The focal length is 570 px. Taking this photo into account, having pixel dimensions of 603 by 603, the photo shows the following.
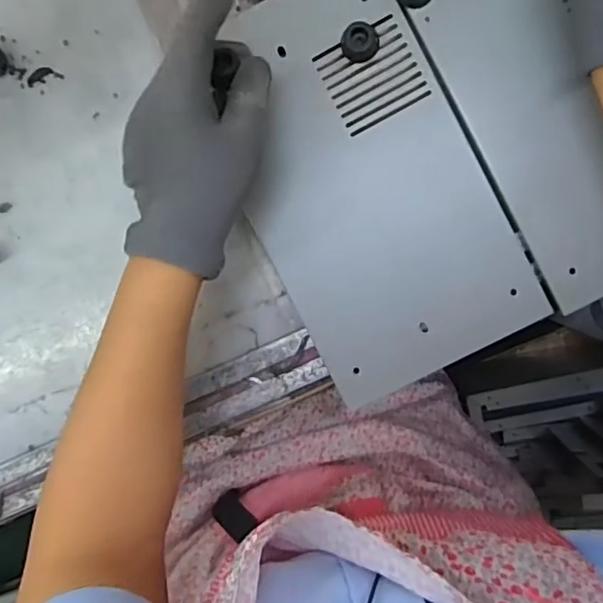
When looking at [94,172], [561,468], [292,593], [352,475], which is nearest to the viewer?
[292,593]

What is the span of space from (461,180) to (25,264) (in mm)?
325

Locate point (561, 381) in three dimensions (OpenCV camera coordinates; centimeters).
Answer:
(32.0, 9.8, 68.5)

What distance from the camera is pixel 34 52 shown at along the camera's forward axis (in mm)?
423

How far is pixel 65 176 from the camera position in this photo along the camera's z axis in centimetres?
43.1

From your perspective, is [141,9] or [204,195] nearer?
[204,195]

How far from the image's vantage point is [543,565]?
0.828ft

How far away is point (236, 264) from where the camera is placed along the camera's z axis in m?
0.42

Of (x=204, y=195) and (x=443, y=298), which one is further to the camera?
(x=443, y=298)

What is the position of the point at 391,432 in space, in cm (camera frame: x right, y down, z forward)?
(7.5, 10.7, 46.5)

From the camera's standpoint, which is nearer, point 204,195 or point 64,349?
point 204,195

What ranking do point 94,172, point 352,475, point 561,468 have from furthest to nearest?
point 561,468, point 352,475, point 94,172

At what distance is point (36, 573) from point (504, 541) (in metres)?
0.25

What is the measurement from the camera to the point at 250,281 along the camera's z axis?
0.42 metres

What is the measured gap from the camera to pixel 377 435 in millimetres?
469

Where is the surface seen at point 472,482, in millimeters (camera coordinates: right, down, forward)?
(139, 146, 457)

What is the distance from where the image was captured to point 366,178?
385 millimetres

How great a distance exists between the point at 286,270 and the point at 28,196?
0.20 m

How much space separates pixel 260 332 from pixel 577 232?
0.749 feet

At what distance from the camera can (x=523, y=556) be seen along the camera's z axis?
0.26m

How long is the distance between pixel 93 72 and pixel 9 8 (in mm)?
75

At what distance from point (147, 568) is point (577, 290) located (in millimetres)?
323

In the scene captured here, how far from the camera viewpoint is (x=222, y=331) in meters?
0.42
